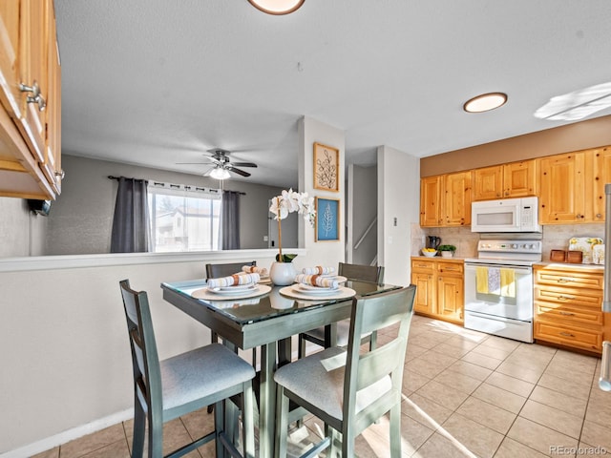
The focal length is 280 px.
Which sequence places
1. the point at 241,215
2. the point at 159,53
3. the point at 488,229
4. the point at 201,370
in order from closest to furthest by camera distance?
the point at 201,370 → the point at 159,53 → the point at 488,229 → the point at 241,215

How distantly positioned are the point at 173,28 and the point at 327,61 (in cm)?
98

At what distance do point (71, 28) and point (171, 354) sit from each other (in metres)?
2.15

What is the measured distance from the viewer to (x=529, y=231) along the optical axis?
11.0 ft

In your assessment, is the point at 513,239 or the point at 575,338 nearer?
the point at 575,338

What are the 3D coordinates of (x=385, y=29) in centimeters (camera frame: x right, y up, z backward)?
(47, 118, -163)

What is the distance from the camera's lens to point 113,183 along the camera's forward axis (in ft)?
14.9

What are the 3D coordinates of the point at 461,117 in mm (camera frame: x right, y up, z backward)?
(1630, 1161, -2895)

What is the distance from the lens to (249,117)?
9.52 feet

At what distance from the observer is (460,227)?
4.16 meters

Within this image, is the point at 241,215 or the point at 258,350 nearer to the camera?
the point at 258,350

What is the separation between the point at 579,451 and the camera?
153cm

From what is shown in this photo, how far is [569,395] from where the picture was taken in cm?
207

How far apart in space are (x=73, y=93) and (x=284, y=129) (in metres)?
1.95

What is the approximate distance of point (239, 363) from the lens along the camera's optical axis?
1.25 metres

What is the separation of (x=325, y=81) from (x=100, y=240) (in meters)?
4.33

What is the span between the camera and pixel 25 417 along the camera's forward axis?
152 centimetres

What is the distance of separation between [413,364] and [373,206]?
2.96 meters

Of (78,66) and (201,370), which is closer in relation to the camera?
(201,370)

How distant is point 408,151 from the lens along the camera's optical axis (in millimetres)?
4082

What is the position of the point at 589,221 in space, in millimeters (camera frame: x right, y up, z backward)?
(3007, 76, -2936)

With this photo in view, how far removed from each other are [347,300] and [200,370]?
71 cm

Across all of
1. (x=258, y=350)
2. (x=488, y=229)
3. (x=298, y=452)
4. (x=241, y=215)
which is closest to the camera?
(x=298, y=452)
